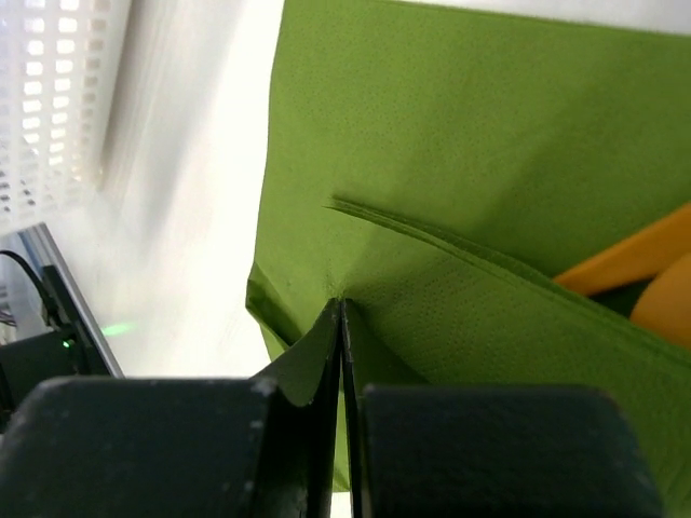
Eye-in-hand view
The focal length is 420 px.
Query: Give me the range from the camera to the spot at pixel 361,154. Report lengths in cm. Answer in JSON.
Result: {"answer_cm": 13.0}
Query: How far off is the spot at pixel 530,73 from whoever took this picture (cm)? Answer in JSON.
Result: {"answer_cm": 9.3}
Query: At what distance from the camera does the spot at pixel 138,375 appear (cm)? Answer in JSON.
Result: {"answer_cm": 32.8}
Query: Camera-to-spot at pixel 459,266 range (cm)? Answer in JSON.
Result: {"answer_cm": 11.1}
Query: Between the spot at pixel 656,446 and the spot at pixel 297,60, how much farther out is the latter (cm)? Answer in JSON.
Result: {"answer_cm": 5.6}
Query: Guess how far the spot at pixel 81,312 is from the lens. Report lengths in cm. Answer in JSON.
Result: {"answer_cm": 39.1}
